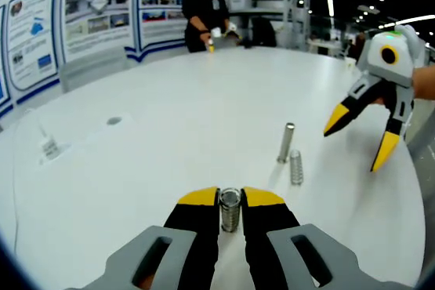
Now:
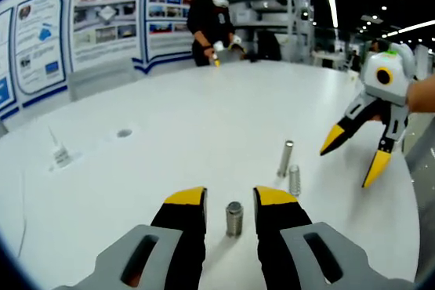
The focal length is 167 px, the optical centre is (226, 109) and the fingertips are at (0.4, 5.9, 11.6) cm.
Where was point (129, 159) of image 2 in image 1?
[120, 149]
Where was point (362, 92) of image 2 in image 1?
[365, 73]
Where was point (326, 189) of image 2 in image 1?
[330, 175]
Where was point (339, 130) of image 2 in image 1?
[344, 110]
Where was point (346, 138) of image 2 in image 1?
[350, 119]
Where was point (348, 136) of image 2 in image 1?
[352, 118]
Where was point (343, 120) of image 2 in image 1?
[347, 99]
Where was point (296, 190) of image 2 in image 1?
[298, 178]
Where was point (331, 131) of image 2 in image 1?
[335, 110]
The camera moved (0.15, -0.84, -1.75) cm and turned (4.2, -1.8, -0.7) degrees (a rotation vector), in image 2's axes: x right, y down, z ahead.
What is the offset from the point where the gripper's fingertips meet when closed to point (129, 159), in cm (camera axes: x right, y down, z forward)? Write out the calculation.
Match in image 1: (120, 149)
Lens distortion: too large to triangulate
Depth ≈ 25.5 cm
Right of the camera ≈ -17.4 cm
Down from the camera ≈ 9.0 cm
From the fingertips = (right, down, depth) - fingertips = (-17.4, 9.0, 25.5) - (0.4, 5.9, 11.6) = (-17.8, 3.1, 13.9) cm
Would the fingertips close on that exact spot? no
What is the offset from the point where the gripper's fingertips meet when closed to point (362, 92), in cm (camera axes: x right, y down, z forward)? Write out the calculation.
Match in image 1: (365, 73)
Lens distortion: too large to triangulate
Depth ≈ 20.3 cm
Right of the camera ≈ 22.1 cm
Down from the camera ≈ -2.7 cm
From the fingertips = (right, down, depth) - fingertips = (22.1, -2.7, 20.3) - (0.4, 5.9, 11.6) = (21.7, -8.6, 8.7) cm
Would the fingertips close on that exact spot? no
